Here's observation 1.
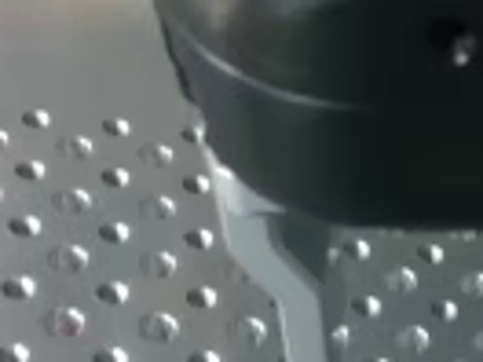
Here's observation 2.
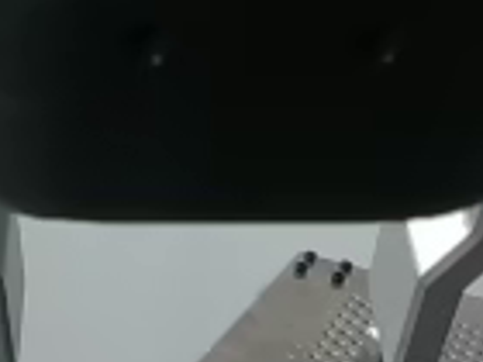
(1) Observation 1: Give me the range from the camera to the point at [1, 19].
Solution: 335mm
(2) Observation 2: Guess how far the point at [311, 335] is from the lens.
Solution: 723mm
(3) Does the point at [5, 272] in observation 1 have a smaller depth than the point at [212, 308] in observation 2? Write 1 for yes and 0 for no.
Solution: 1
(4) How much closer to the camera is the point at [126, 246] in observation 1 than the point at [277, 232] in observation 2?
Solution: 1107mm
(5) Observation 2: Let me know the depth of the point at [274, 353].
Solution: 689mm
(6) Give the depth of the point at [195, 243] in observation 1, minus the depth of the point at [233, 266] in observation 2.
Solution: -1131mm
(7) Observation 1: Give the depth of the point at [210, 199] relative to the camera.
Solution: 291mm
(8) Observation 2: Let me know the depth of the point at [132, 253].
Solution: 1457mm
